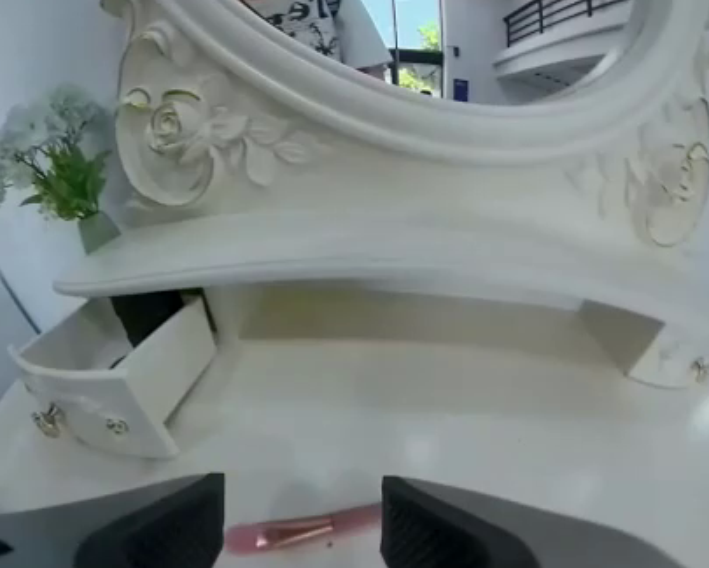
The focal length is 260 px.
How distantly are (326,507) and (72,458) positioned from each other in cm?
19.8

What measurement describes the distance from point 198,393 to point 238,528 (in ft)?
0.356

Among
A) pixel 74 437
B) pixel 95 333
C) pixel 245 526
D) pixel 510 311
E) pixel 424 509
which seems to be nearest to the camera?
pixel 424 509

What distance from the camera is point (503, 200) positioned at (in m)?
0.242

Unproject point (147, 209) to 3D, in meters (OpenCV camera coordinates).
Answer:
(-0.227, -0.098, 0.248)

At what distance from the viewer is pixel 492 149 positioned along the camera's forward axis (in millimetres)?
214

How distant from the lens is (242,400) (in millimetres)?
165

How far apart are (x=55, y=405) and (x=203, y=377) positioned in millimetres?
114

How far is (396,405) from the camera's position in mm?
171

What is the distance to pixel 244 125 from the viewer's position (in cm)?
21.7

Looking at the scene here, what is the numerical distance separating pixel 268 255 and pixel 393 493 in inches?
5.71

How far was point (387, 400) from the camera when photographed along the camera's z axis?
0.573 feet

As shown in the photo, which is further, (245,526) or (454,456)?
(454,456)

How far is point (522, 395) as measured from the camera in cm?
18.3

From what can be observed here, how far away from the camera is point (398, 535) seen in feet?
0.221

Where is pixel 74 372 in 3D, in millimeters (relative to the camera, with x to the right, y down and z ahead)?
(-148, 39, 86)

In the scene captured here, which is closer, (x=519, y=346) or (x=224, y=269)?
(x=224, y=269)

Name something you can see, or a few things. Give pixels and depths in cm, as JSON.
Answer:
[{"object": "small white drawer", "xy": [128, 390], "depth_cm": 9.4}]
